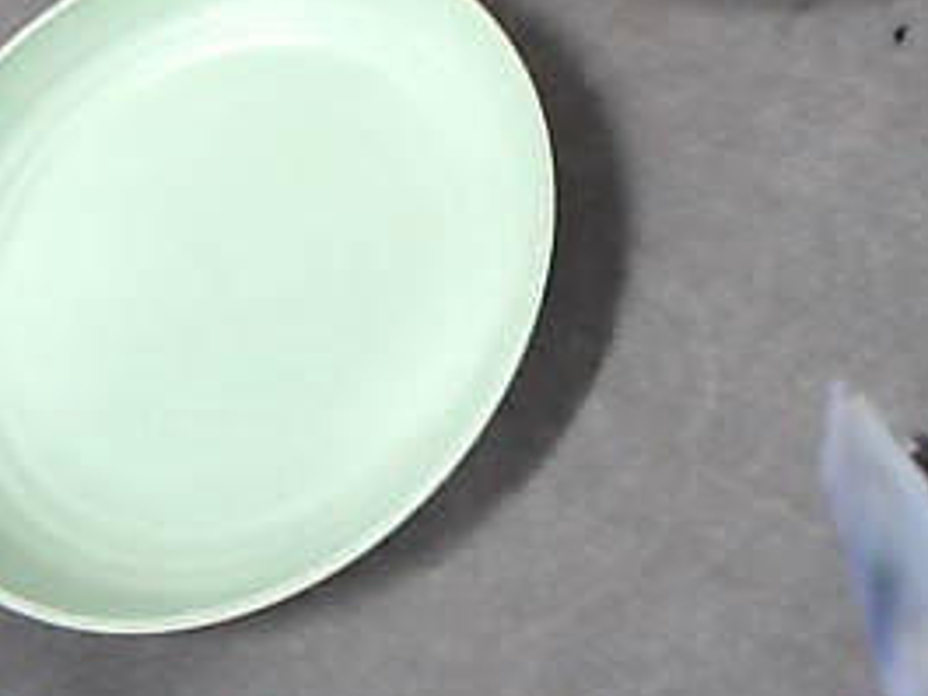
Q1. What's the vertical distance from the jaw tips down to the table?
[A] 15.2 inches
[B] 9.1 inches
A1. [B] 9.1 inches

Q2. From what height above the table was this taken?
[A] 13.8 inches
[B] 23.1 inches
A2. [A] 13.8 inches

